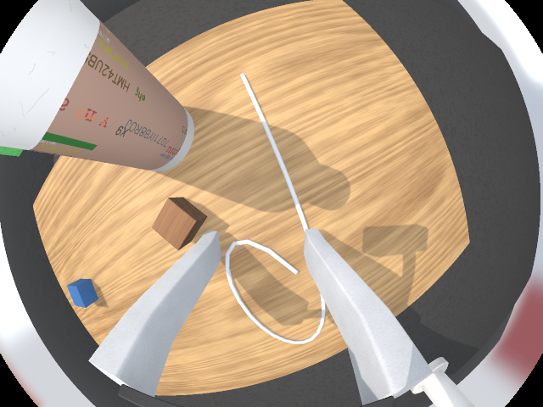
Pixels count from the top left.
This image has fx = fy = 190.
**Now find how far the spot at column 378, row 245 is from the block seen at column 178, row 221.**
0.168 meters

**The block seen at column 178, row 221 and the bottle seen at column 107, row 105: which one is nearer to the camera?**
the bottle

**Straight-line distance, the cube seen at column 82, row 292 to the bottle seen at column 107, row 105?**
0.221 meters

